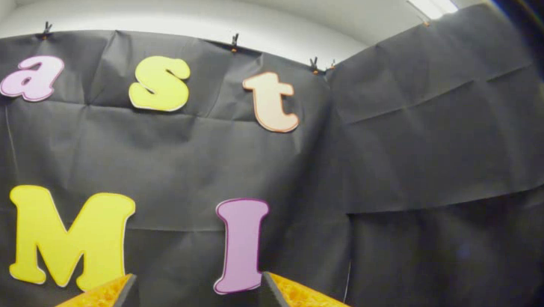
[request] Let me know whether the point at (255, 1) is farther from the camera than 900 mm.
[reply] Yes
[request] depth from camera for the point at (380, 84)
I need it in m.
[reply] 0.880 m
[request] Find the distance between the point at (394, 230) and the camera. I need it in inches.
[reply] 29.5 in
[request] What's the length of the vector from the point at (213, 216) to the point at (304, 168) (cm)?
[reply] 39.2 cm
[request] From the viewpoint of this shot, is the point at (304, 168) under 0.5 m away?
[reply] No
